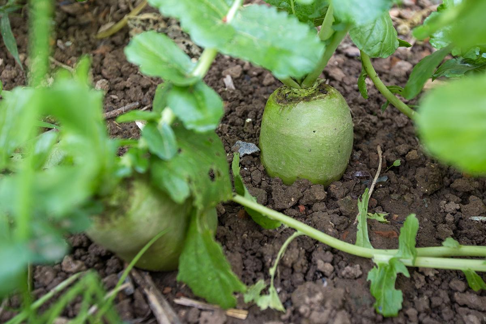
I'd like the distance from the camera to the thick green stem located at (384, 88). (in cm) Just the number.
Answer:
63.2
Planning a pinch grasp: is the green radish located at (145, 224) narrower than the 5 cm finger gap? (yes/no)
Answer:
No.
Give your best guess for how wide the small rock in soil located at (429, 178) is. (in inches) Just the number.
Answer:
1.0
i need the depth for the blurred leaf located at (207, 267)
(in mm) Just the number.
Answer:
488
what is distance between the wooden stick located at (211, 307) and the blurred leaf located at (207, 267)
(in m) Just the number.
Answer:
0.039
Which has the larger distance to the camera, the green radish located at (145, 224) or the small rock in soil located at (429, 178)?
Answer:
small rock in soil
